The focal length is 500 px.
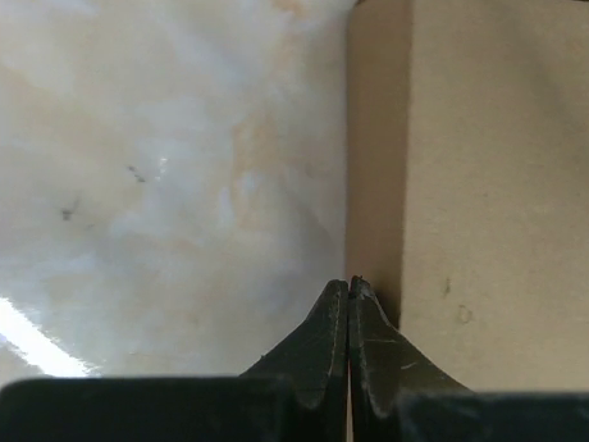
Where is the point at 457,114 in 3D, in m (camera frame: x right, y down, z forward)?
(0.040, -0.026, 0.120)

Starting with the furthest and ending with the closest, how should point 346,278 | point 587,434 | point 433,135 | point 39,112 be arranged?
1. point 346,278
2. point 39,112
3. point 433,135
4. point 587,434

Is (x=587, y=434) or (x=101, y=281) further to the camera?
(x=101, y=281)

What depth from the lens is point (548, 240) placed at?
130mm

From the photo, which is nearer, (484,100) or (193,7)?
(484,100)

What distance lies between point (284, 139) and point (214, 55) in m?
0.03

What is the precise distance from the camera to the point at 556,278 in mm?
132

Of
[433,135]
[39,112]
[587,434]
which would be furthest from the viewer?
[39,112]

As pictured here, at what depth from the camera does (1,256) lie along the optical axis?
0.16 metres

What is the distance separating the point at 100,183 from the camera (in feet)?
0.52

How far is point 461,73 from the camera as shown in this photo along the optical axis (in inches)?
4.64

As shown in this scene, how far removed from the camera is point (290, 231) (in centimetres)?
17.1

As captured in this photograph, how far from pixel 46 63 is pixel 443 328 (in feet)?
0.44

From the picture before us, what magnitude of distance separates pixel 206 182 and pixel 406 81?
0.243 ft

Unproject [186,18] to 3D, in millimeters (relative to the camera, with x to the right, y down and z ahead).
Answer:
(-32, -61, 155)

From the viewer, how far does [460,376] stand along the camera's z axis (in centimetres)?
13.3

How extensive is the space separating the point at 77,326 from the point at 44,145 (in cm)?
5.6

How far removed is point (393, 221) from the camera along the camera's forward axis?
0.13 metres

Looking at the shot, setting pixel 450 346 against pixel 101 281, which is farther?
pixel 101 281

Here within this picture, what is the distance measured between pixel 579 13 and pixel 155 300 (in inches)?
5.83

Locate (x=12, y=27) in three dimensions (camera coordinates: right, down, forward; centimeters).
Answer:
(-7.9, -5.4, 14.8)

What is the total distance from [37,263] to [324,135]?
97mm

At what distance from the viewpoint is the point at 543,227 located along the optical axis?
0.13 m
